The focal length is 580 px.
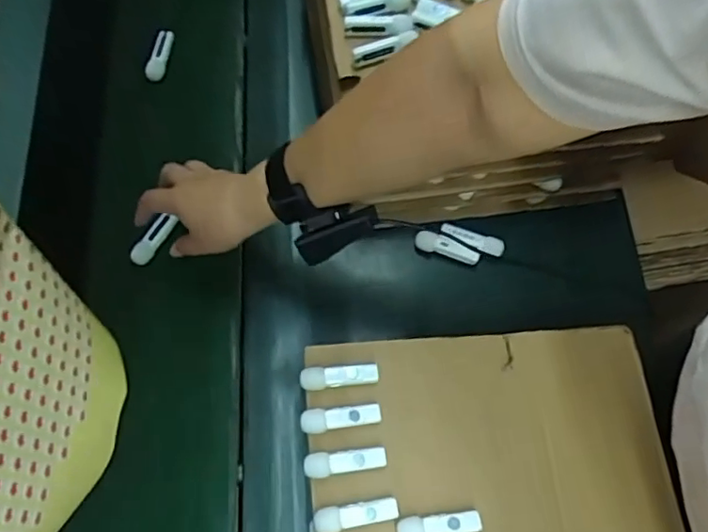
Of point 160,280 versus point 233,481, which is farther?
point 160,280

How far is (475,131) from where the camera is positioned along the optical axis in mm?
351

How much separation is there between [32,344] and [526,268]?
489 mm

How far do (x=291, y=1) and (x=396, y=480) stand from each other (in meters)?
0.57

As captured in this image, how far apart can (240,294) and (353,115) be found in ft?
0.94

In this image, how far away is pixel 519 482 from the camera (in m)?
0.48

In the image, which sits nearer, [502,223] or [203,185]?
[203,185]

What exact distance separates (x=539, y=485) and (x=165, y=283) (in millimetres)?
394

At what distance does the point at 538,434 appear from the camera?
0.50 m

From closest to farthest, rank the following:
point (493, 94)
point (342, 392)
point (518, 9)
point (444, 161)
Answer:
point (518, 9), point (493, 94), point (444, 161), point (342, 392)

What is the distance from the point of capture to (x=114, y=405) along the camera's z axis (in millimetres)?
232

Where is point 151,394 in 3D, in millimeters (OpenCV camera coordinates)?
(-200, 127, 568)

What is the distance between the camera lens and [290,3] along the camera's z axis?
0.72 meters

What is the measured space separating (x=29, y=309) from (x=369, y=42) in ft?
1.44

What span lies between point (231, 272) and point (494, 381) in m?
0.28

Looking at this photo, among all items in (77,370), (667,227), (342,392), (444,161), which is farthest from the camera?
(667,227)

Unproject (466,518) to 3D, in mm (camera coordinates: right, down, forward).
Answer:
(88, 198, 450)

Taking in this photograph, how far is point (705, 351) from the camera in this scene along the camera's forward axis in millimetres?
477

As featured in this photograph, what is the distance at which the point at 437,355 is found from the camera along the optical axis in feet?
1.65

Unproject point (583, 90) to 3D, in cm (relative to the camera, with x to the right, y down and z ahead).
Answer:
(10.8, -8.2, 27.9)

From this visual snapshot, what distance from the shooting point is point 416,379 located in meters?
0.50

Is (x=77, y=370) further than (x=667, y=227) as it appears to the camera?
No

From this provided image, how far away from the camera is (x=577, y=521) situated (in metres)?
0.47
